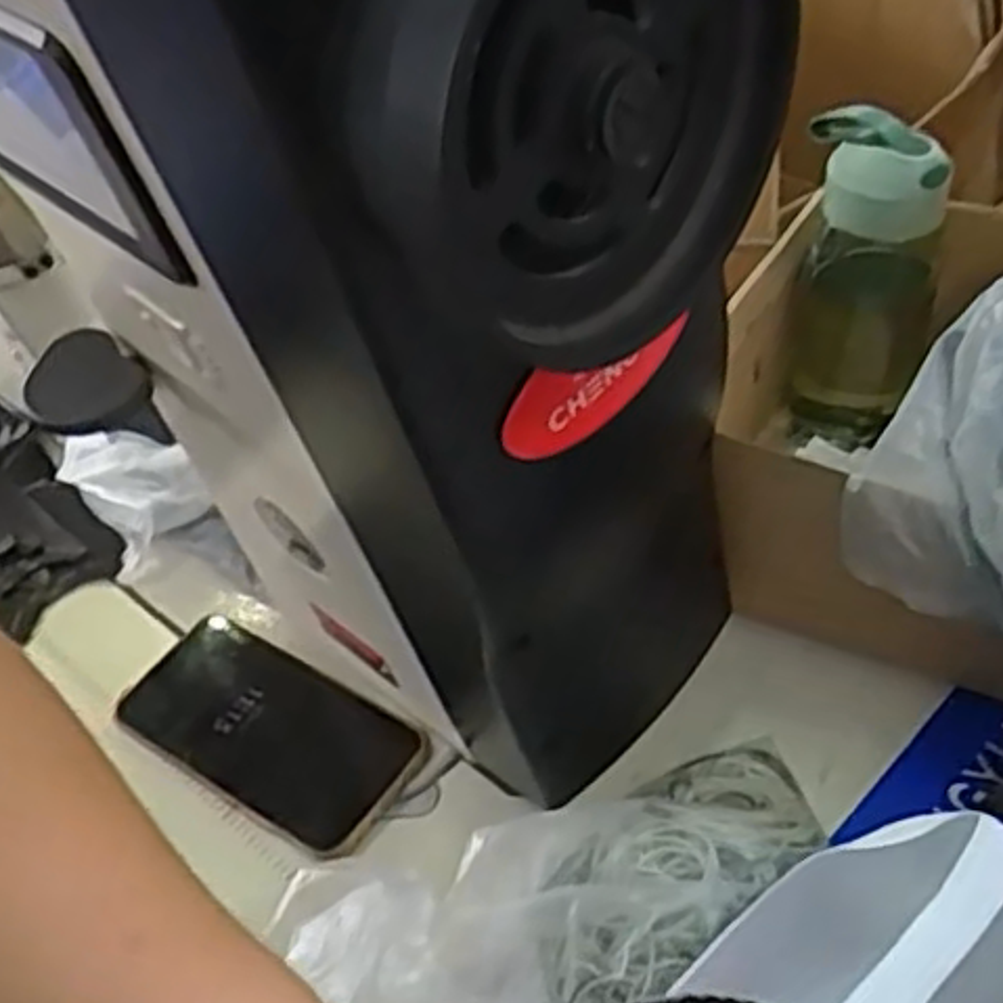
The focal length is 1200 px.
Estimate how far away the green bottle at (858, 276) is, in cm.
66.3
